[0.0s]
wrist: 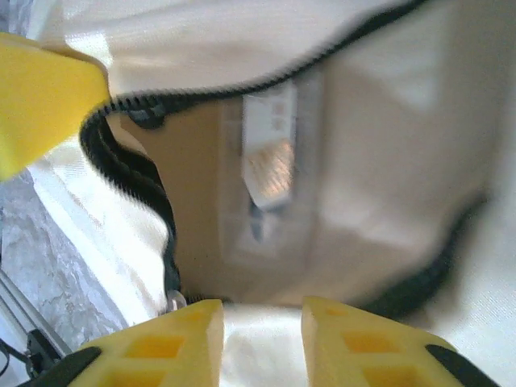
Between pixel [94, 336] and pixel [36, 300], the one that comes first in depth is pixel [94, 336].
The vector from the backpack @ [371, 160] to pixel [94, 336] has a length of 0.360 m.
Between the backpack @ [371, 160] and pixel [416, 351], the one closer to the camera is pixel [416, 351].
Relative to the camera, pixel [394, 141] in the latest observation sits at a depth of 0.122 m.
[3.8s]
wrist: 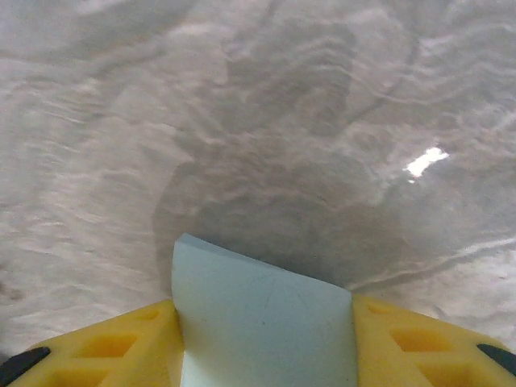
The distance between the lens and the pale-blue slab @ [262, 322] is 0.083 m.
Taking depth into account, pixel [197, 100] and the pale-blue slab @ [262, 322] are 0.060 m apart.
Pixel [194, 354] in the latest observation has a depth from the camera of 0.088 m.
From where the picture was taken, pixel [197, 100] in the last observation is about 0.077 m away.
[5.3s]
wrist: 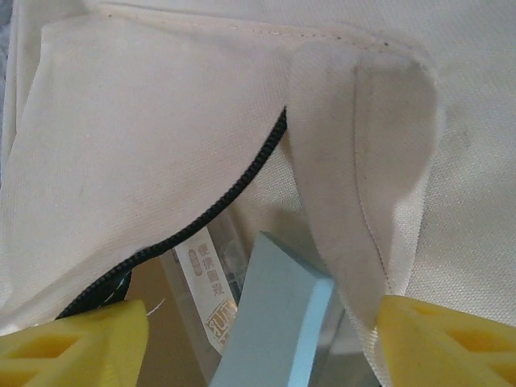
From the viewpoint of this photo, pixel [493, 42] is 0.098 m away.
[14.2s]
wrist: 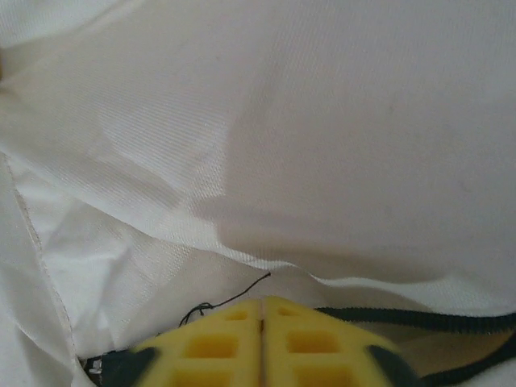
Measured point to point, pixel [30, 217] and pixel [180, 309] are 0.086 m apart.
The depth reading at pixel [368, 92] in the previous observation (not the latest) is 0.120 m.
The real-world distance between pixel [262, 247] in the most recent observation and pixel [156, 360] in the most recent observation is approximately 0.067 m.
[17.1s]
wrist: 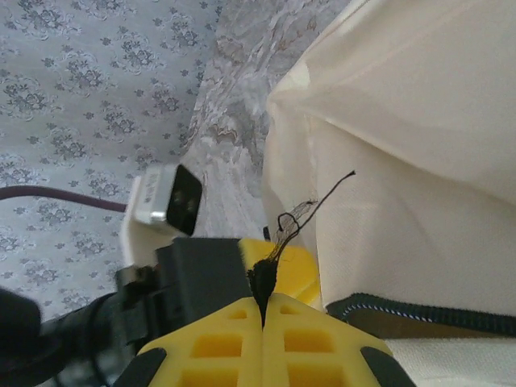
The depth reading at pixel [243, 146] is 0.388 m.
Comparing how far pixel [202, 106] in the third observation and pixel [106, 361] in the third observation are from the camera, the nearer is pixel [106, 361] in the third observation.
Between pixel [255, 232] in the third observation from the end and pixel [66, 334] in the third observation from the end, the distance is 0.085 m.
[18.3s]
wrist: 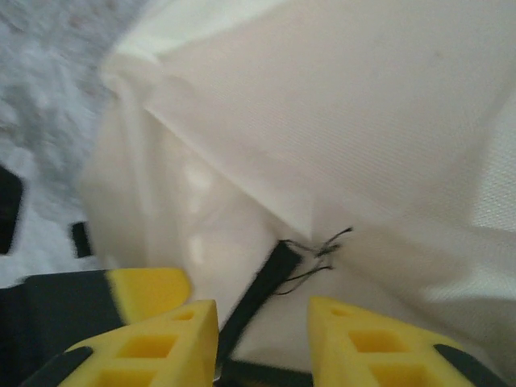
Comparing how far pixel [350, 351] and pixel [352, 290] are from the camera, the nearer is pixel [350, 351].
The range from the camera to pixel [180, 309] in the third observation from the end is 0.134 m.
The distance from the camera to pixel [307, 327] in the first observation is 0.084 m.
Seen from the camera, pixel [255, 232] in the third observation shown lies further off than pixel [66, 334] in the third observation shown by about 0.072 m.
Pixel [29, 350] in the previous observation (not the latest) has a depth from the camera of 0.157 m.
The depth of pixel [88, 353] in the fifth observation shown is 0.162 m.
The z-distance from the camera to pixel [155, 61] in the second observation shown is 0.074 m.
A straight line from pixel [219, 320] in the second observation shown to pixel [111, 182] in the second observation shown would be 0.048 m long.
